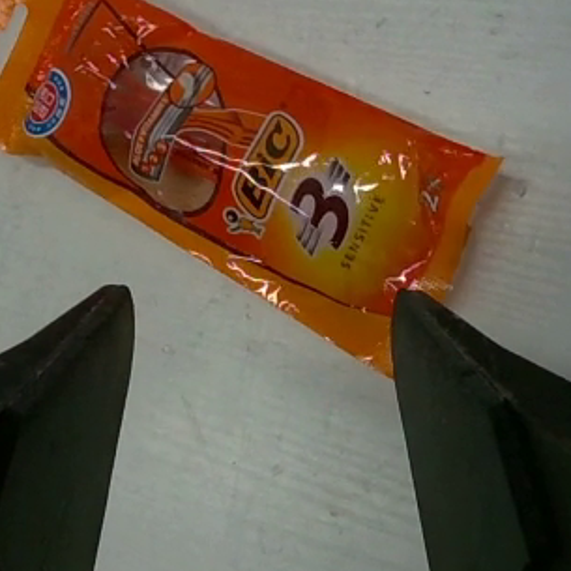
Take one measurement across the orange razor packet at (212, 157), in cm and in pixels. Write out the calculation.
True span: about 6.6 cm
Endpoints: (174, 240), (259, 57)
Span in the image = sqrt((259 - 174)^2 + (240 - 57)^2) = 202 px
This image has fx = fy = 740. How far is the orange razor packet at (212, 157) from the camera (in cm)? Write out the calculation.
Distance = focal length * true span / span in the image = 740 * 6.6 / 202 = 24.2 cm
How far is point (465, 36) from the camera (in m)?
0.234
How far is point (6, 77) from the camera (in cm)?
26.2
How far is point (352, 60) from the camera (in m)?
0.245
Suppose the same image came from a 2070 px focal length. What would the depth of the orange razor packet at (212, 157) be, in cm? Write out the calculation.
Distance = focal length * true span / span in the image = 2070 * 6.6 / 202 = 67.6 cm
